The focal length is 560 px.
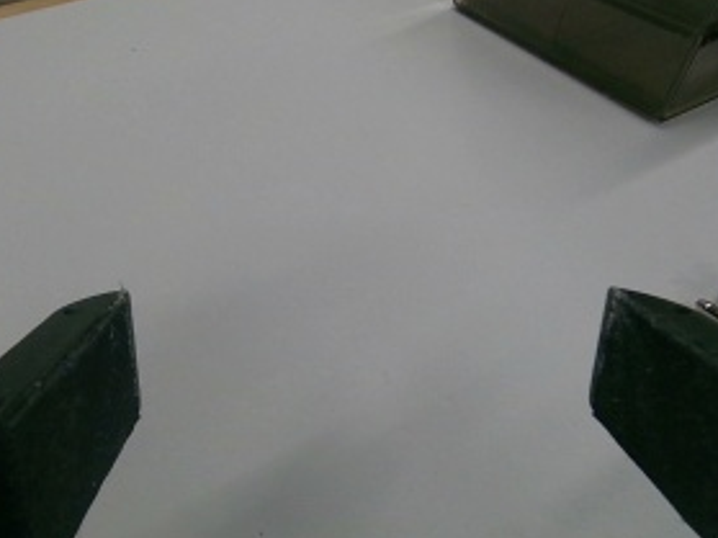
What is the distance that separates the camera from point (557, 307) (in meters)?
0.17

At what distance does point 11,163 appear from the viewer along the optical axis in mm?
215

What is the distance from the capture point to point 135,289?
0.568 feet

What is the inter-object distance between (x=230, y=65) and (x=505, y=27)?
0.14 m

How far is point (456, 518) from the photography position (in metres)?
0.13

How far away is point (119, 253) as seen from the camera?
183 mm

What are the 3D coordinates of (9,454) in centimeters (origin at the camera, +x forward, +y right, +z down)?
(5.8, -3.9, 2.1)

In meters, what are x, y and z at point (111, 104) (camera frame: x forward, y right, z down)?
(0.246, -0.113, -0.075)

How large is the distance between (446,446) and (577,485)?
0.03m

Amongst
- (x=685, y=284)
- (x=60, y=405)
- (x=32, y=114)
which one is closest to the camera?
(x=60, y=405)

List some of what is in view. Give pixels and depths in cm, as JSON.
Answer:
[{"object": "box", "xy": [662, 39], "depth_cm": 22.5}]

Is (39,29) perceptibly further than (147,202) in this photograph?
Yes

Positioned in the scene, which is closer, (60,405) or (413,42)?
(60,405)

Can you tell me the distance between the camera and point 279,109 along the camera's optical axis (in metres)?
0.24

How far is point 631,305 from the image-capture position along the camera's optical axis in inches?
3.57

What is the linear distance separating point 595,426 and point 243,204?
133 millimetres

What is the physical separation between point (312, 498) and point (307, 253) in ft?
0.27

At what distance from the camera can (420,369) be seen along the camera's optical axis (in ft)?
0.52
